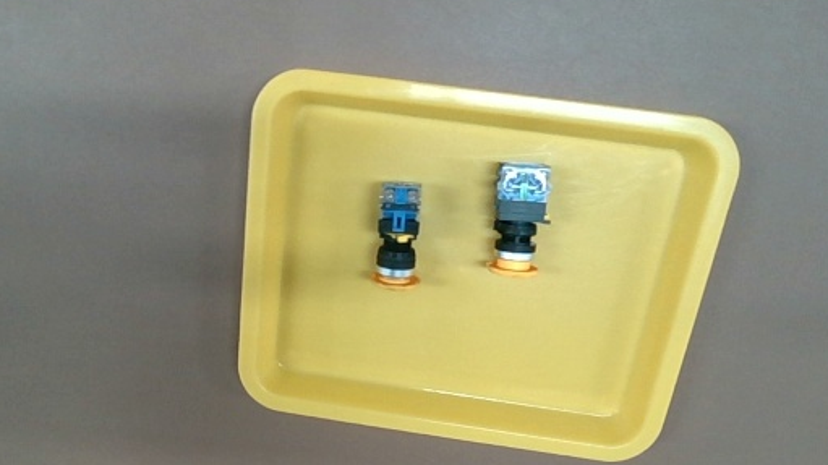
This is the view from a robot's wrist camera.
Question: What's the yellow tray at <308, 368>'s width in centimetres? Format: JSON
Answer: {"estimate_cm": 33.4}

